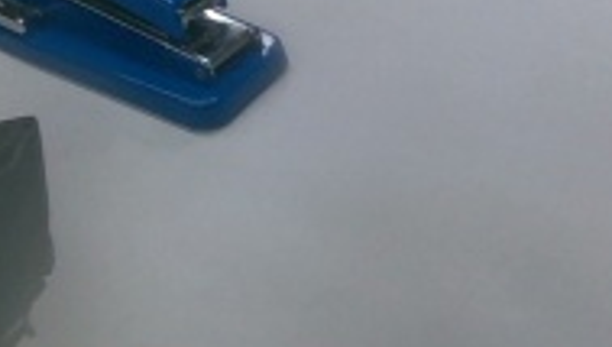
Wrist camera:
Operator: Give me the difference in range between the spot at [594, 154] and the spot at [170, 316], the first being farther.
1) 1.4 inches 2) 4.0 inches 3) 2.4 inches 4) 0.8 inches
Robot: 1
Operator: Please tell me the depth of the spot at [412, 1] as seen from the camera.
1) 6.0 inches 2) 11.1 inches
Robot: 2
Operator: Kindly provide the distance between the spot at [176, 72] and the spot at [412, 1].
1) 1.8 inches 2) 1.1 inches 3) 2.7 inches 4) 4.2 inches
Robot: 4
